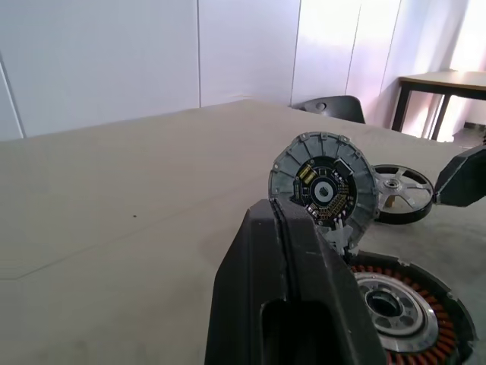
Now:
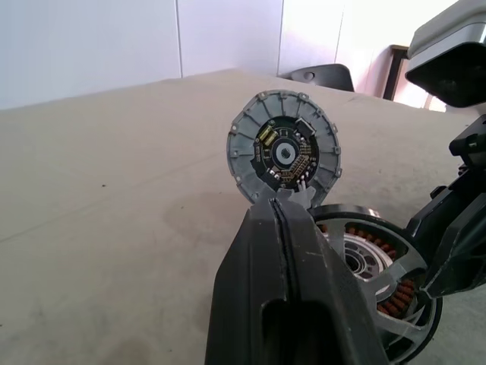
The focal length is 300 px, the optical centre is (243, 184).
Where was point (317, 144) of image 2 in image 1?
[355, 184]
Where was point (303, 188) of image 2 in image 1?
[340, 226]
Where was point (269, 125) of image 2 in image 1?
[309, 164]
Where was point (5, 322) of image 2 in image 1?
[49, 358]
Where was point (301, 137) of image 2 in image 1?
[340, 176]
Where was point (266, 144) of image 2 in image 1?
[305, 182]
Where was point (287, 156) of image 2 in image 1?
[325, 194]
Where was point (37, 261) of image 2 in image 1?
[76, 293]
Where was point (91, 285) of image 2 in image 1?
[131, 320]
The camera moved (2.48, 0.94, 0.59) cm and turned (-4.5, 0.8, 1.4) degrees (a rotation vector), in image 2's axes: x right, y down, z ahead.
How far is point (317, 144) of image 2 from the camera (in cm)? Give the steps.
In image 1: (355, 184)
Lens distortion: small
Without the rotation = (355, 184) rotated by (4.5, -0.8, -1.4) degrees = (350, 158)
Shift in x = 350 - 317 = 33 px
Pixels from centre = 350 - 243 = 107 px
Depth = (focal length * move right - pixels from centre * move ahead) / shift = (300 * 2.48 - 107 * 0.59) / 33 = (744 - 63.13) / 33 = 680.87 / 33 = 20.6 cm
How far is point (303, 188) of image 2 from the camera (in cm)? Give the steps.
In image 1: (340, 226)
Lens distortion: small
Without the rotation = (340, 226) rotated by (4.5, -0.8, -1.4) degrees = (335, 200)
Shift in x = 335 - 303 = 32 px
Pixels from centre = 335 - 243 = 92 px
Depth = (focal length * move right - pixels from centre * move ahead) / shift = (300 * 2.48 - 92 * 0.59) / 32 = (744 - 54.28) / 32 = 689.72 / 32 = 21.6 cm
